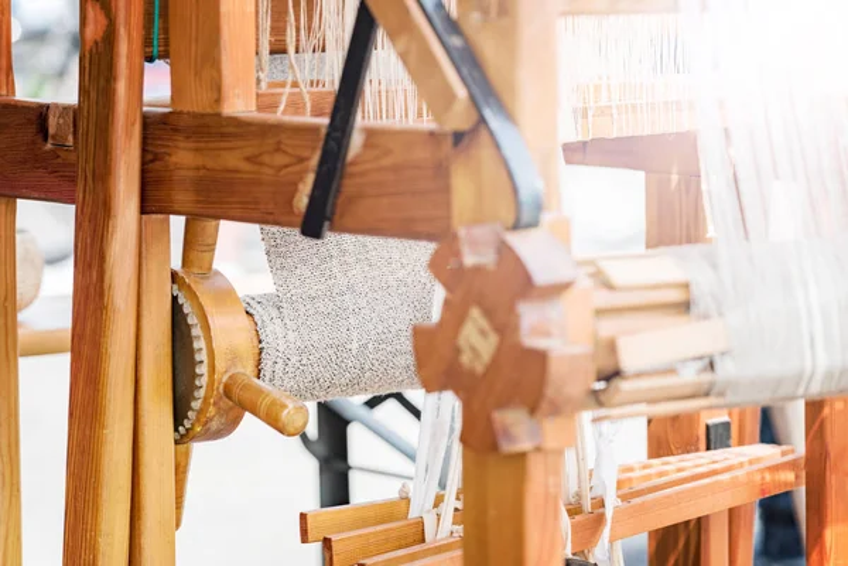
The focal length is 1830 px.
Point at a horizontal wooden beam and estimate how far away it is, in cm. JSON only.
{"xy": [639, 153], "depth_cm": 295.5}
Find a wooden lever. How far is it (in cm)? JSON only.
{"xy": [267, 403], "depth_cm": 207.6}
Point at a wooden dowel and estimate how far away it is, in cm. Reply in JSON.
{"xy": [181, 478], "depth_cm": 257.1}
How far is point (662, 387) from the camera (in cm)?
162.7
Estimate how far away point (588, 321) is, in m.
1.595
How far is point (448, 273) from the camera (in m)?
1.623
